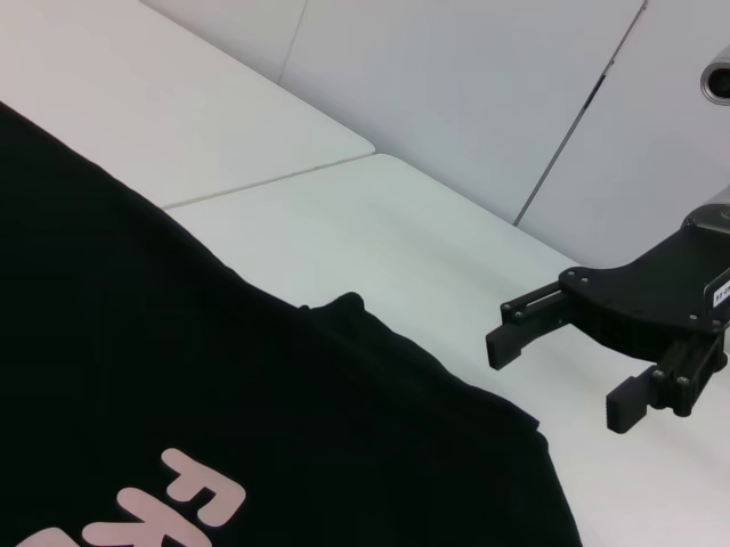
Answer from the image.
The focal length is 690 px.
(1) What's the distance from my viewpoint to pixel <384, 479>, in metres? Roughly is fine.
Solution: 0.40 metres, roughly.
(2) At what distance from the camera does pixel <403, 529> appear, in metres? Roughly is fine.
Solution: Looks like 0.37 metres.
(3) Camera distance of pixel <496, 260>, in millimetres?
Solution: The depth is 760 millimetres.
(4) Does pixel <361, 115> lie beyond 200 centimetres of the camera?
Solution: No.
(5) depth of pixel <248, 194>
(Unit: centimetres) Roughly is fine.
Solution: That's 64 centimetres.
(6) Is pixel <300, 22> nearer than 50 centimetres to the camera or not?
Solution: No.
